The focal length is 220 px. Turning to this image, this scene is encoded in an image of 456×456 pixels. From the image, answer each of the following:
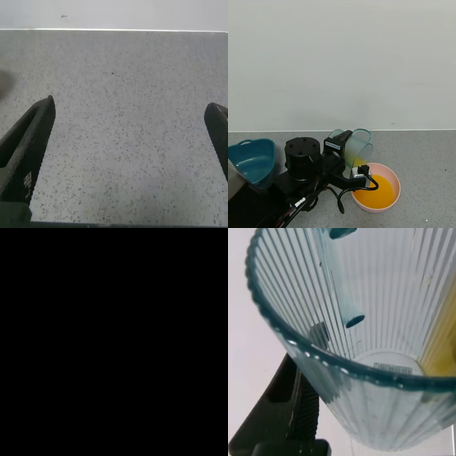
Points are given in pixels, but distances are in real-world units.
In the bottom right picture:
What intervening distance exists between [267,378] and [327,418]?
13.9cm

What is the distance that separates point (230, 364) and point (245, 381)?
4.2cm

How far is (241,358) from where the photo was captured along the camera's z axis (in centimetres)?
43.5

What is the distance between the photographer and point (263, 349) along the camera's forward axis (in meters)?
0.429

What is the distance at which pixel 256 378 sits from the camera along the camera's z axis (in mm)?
439

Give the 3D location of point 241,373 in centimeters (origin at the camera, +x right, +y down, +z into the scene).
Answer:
(-18.3, 5.8, 43.9)

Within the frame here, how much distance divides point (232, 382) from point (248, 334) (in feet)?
0.313

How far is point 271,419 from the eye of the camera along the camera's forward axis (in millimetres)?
70

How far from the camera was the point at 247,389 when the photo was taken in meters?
0.444

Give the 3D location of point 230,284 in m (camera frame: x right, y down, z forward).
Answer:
(-0.195, -0.103, 0.419)

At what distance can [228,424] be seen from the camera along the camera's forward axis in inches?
18.07

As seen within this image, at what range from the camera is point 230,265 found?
416 millimetres

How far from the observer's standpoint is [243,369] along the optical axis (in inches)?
17.25

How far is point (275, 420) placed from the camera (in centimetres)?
7.0

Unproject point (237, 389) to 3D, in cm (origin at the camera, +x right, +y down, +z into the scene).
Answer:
(-19.4, 8.8, 44.5)
